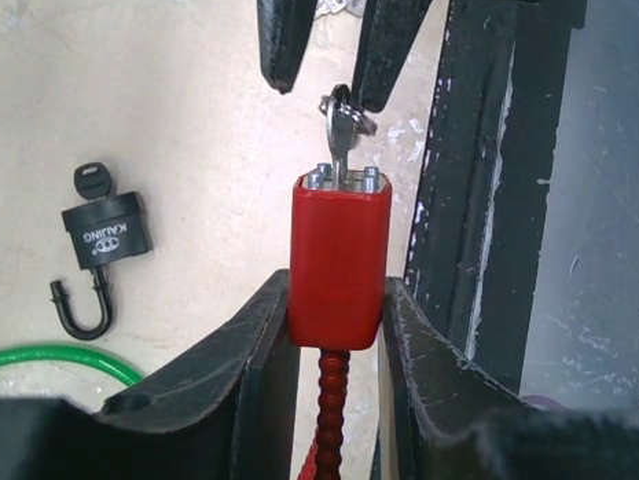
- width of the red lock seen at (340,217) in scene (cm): 2
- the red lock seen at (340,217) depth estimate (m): 0.11
